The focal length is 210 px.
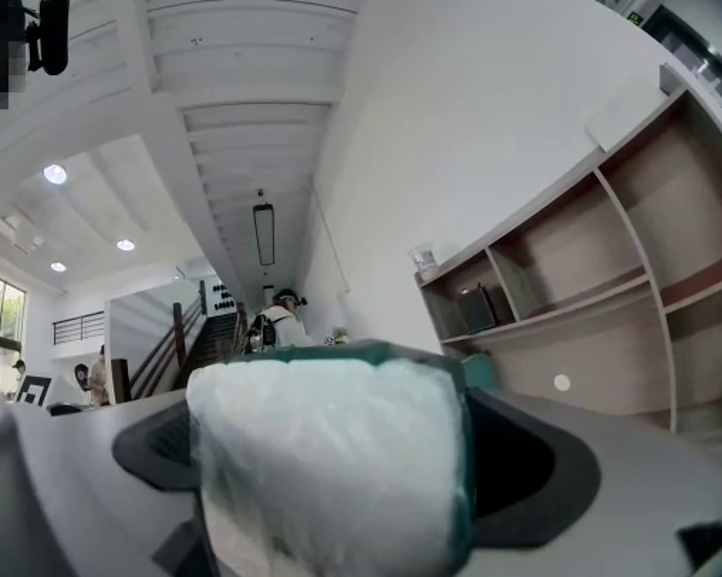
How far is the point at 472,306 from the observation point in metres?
0.591

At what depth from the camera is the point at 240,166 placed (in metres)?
1.671

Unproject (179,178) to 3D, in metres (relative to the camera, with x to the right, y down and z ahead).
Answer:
(-1.461, -0.923, 1.292)

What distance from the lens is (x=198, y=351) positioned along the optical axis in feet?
12.989

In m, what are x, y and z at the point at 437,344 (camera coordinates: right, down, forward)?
(0.348, 0.254, 0.951)

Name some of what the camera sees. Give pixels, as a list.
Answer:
- tissue pack [333,481]

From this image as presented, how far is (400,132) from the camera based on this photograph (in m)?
0.871

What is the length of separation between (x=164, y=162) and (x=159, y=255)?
3400mm

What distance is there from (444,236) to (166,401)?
886 mm

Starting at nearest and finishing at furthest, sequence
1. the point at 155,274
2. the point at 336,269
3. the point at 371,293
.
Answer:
the point at 371,293
the point at 336,269
the point at 155,274

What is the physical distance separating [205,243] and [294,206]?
1.199 metres

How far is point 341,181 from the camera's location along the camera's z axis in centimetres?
153.7

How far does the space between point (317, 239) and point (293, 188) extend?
64.2cm

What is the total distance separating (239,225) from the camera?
2.403m

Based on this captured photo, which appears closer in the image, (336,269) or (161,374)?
(336,269)

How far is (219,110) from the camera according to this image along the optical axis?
3.642 ft

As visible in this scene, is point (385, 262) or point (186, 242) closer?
point (385, 262)

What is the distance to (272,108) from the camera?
1290mm
